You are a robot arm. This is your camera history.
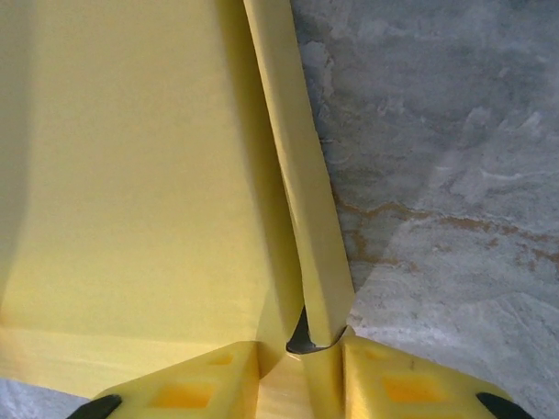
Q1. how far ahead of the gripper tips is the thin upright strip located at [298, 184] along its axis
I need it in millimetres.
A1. ~14mm

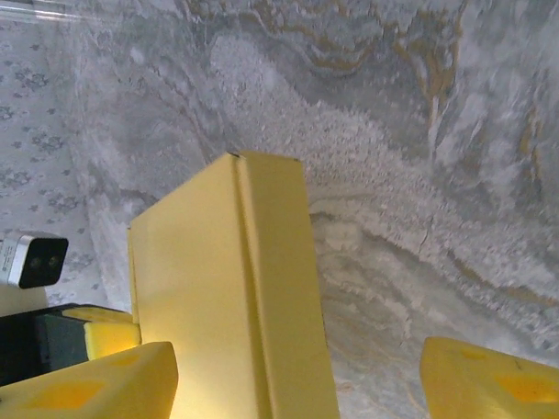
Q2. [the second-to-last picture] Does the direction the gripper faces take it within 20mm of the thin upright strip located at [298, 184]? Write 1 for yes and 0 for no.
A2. 0

